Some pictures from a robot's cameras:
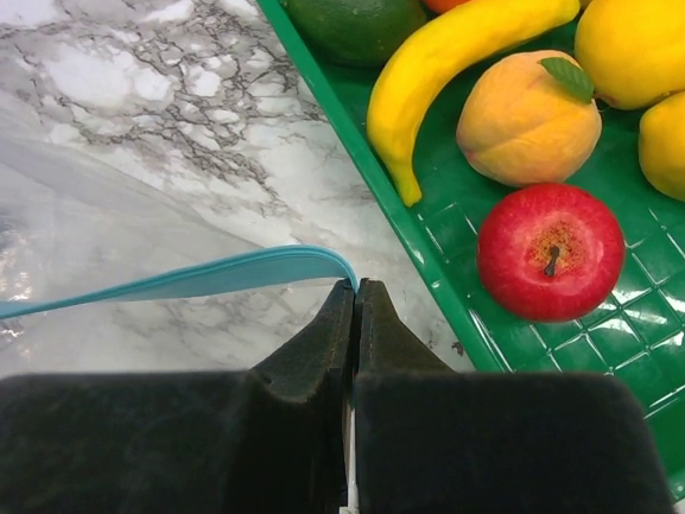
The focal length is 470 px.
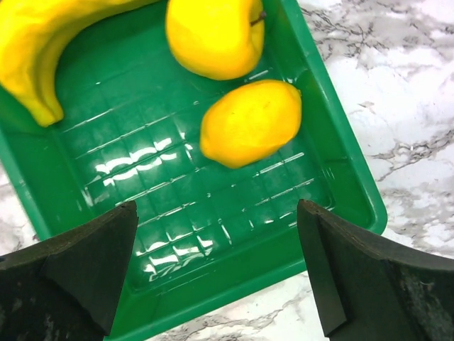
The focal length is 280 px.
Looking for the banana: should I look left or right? left
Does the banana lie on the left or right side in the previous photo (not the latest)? right
